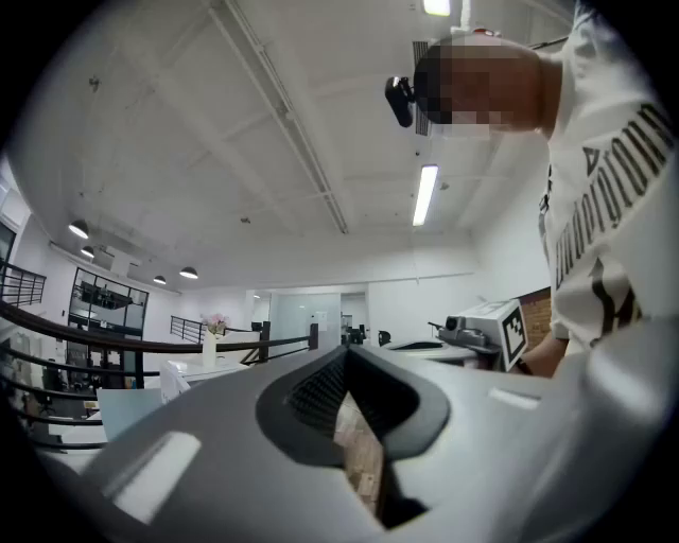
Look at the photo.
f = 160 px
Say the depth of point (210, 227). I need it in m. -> 3.54 m.
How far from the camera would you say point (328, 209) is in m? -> 3.03 m.
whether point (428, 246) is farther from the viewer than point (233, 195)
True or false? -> True.
